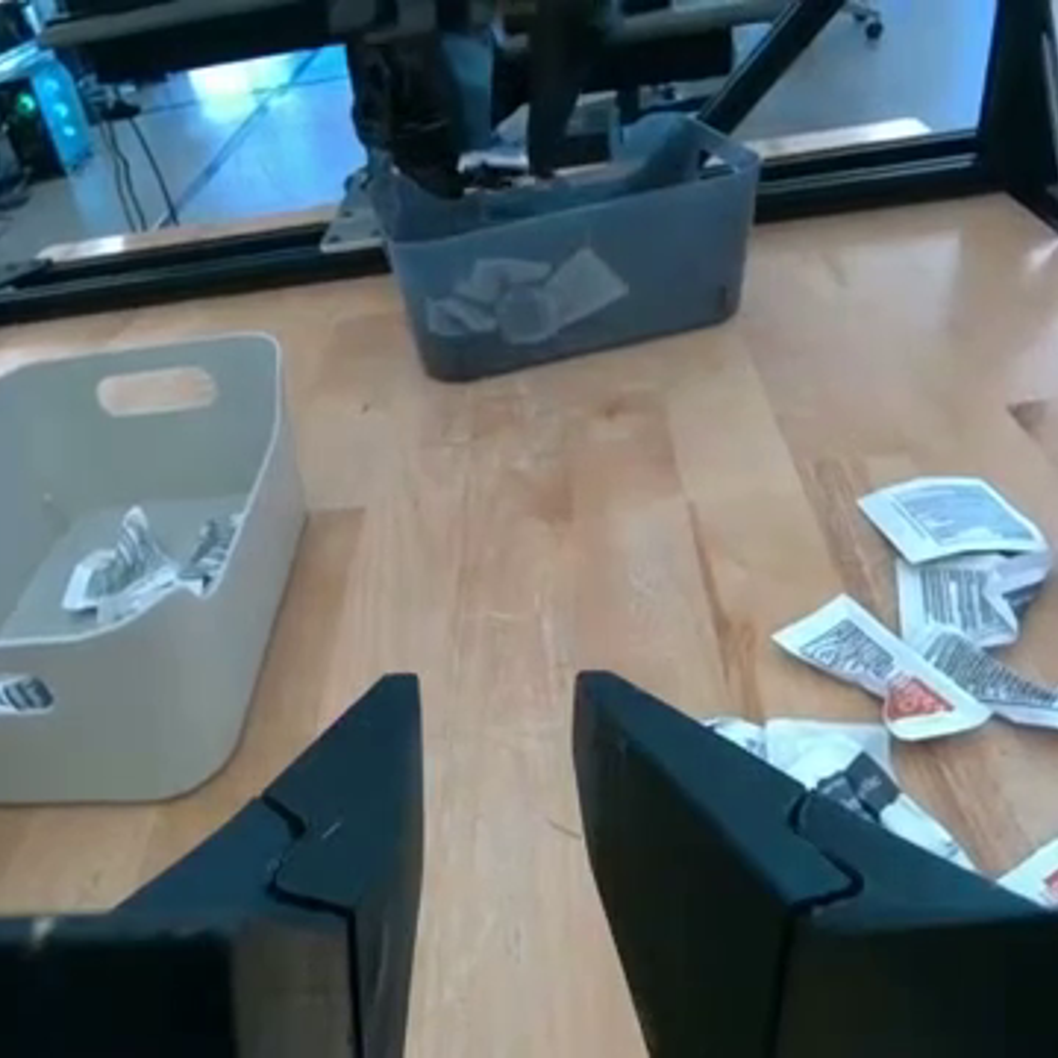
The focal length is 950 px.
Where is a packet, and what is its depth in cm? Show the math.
Pixel: (836, 642)
Edge pixels: (808, 616), (956, 732)
Size in pixels = sqrt((956 - 808)^2 + (732 - 616)^2) = 188 px
Physical size: about 5.8 cm
Distance = focal length * physical size / size in pixels = 950 * 5.8 / 188 = 29.3 cm
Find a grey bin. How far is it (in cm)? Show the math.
Pixel: (586, 263)
Edge pixels: (398, 281), (752, 207)
Size in pixels = sqrt((752 - 398)^2 + (281 - 207)^2) = 362 px
Physical size: about 18.3 cm
Distance = focal length * physical size / size in pixels = 950 * 18.3 / 362 = 48.0 cm
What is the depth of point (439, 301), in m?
0.490
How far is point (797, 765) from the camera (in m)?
0.276
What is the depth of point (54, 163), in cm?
442.5
